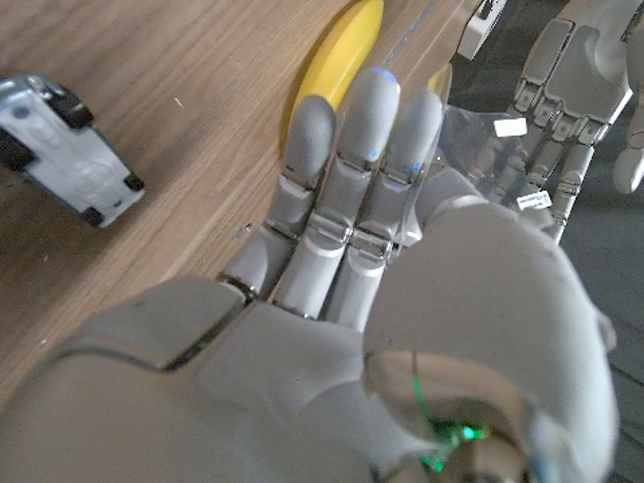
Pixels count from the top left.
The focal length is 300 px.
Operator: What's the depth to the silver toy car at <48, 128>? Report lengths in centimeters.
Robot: 12.8 centimeters.
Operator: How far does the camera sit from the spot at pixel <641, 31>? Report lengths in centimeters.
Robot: 18.5 centimeters.
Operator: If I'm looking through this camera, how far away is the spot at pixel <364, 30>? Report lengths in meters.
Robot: 0.260 meters.
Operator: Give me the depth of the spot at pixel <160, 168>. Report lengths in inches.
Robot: 8.0 inches.
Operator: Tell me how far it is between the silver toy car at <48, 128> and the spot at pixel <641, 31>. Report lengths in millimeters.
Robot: 347 millimeters.
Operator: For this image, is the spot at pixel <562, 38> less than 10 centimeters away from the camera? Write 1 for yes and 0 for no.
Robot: 0
